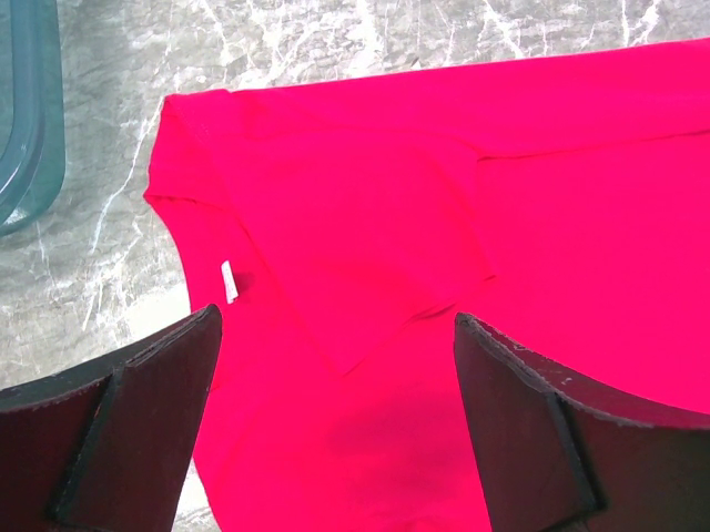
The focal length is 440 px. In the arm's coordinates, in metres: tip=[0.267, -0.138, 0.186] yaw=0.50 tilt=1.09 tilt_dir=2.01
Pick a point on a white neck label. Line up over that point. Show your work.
White neck label: pixel (231, 280)
Spot straight below the gripper: (318, 341)
Gap right in the image ≈ -0.064 m
Gap up in the image ≈ 0.042 m
Image right, in the arm's axes = (cos(yaw), sin(yaw)) = (cos(0.50), sin(0.50)) = (0.878, 0.479)
Image up, in the arm's axes = (-sin(yaw), cos(yaw)) = (-0.479, 0.878)
Move = gap right × image right + gap up × image up = -0.064 × (0.878, 0.479) + 0.042 × (-0.479, 0.878) = (-0.076, 0.006) m
New position = tip + move = (0.267, -0.138) + (-0.076, 0.006) = (0.191, -0.132) m
Length of the move = √((-0.076)² + 0.006²) = 0.076 m
Already lined up (within 0.02 m)? 0.076 ≥ 0.02, so no
